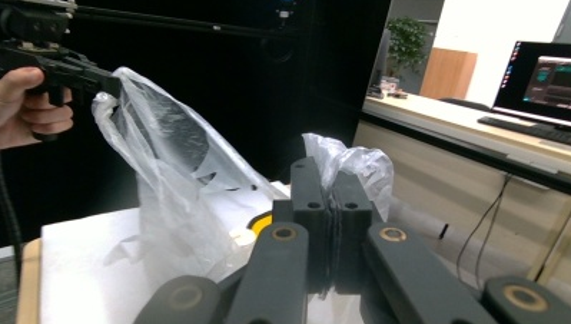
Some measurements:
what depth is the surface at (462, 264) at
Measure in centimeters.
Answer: approximately 167 cm
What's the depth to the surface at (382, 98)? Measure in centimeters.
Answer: approximately 189 cm
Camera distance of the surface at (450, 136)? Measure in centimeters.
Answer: approximately 143 cm
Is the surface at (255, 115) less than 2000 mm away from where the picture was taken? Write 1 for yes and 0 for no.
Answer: 1
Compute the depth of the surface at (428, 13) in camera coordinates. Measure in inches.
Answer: approximately 179 in
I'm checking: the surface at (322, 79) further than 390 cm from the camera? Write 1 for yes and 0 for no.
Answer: 0
